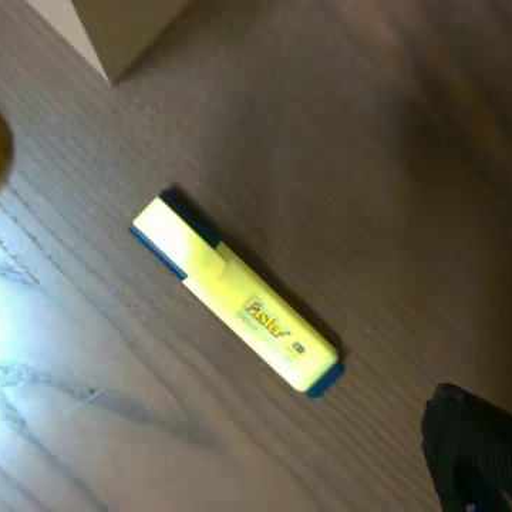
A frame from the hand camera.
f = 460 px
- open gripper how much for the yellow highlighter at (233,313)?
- 2.5 centimetres
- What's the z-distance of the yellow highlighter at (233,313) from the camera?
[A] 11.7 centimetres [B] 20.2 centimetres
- B
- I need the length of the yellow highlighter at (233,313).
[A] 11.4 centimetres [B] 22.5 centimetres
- A
